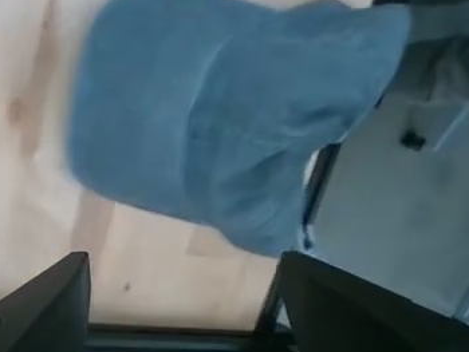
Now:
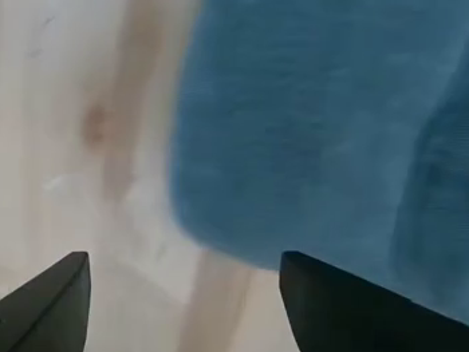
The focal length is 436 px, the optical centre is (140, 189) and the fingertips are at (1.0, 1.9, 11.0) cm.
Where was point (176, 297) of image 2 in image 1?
[66, 223]
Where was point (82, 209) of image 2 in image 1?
[5, 165]
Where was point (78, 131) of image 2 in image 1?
[4, 114]
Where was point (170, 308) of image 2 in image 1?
[62, 231]
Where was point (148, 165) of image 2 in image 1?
[48, 136]
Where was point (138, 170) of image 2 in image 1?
[42, 139]
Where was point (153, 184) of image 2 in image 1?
[51, 148]
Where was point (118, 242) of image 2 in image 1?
[28, 187]
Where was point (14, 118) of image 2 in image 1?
out of view
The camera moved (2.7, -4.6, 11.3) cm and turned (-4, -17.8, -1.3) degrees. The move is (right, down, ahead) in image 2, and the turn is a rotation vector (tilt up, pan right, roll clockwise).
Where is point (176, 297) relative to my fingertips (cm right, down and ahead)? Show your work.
In image 1: (66, 223)
Lens distortion: small
Corrected for the turn = (66, 223) rotated by (4, 17.8, 1.3) degrees = (202, 192)
Shift in y = 192 − 297 = -105 px
Pixels from centre = 192 − 189 = 3 px
Depth = (focal length × move down − pixels from centre × move ahead) / shift = (436 × (-4.6) − 3 × 11.3) / (-105) = (-2005.6 − 33.9) / (-105) = -2039.5 / (-105) = 19.4 cm
Right of the camera = (x − centre x) × depth / focal length = (176 − 140) × 19.4 / 436 = 1.6 cm
Down from the camera = (y − centre y) × depth / focal length = (297 − 189) × 19.4 / 436 = 4.8 cm
Offset = (right, down, depth) − fingertips = (1.6, 4.8, 19.4) − (1.0, 1.9, 11.0) = (0.6, 2.9, 8.4) cm
Would closing now pinch that exact spot? no
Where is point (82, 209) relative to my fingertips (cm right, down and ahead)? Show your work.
In image 1: (5, 165)
Lens distortion: small
Corrected for the turn = (5, 165) rotated by (4, 17.8, 1.3) degrees = (145, 134)
Shift in y = 134 − 209 = -75 px
Pixels from centre = 134 − 189 = -55 px
Depth = (focal length × move down − pixels from centre × move ahead) / shift = (436 × (-4.6) − (-55) × 11.3) / (-75) = (-2005.6 − (-621.5)) / (-75) = -1384.1 / (-75) = 18.5 cm
Right of the camera = (x − centre x) × depth / focal length = (82 − 140) × 18.5 / 436 = -2.5 cm
Down from the camera = (y − centre y) × depth / focal length = (209 − 189) × 18.5 / 436 = 0.8 cm
Offset = (right, down, depth) − fingertips = (-2.5, 0.8, 18.5) − (1.0, 1.9, 11.0) = (-3.5, -1.1, 7.5) cm
Would closing now pinch that exact spot? no
